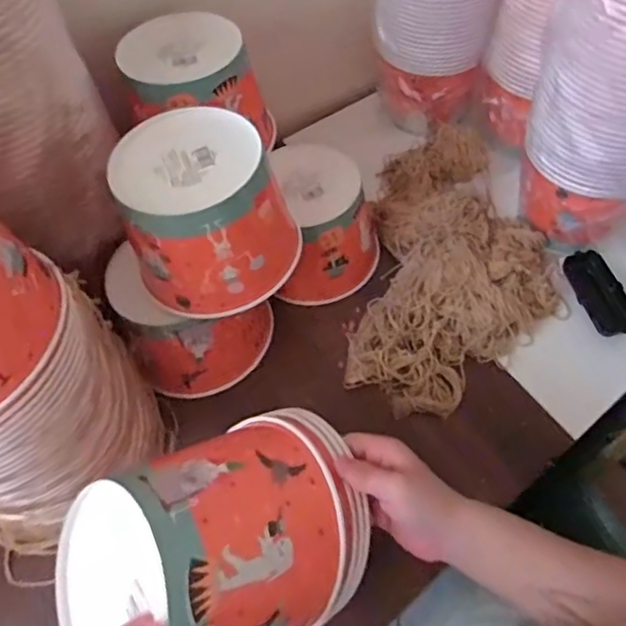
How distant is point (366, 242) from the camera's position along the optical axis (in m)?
0.677

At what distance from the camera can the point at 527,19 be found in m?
0.609

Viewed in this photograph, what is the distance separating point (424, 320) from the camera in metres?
0.664

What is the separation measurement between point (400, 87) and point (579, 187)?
0.300 meters

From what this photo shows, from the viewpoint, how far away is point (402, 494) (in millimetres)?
448

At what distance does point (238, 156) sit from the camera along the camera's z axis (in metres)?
0.483

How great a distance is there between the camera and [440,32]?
66.0 cm

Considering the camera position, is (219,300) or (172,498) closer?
(172,498)

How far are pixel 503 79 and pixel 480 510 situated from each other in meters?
0.520

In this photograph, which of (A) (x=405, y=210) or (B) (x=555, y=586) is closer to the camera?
(B) (x=555, y=586)

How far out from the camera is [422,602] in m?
0.638

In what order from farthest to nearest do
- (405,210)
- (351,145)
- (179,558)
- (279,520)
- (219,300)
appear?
1. (351,145)
2. (405,210)
3. (219,300)
4. (279,520)
5. (179,558)

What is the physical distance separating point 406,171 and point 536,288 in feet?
0.742

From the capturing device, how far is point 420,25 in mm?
659

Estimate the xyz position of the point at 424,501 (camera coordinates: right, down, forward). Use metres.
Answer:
(0.085, 0.132, 0.449)

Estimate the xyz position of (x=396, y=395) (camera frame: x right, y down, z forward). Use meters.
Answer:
(0.094, 0.082, 0.640)

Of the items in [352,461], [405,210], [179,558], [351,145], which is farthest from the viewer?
[351,145]

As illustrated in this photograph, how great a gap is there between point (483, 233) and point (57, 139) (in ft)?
1.578

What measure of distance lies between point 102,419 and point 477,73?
60.3 centimetres

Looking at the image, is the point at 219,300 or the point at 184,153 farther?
the point at 219,300

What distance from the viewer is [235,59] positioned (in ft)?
1.837

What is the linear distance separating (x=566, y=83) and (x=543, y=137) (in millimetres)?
86

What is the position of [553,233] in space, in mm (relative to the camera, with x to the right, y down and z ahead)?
(312, -105, 701)
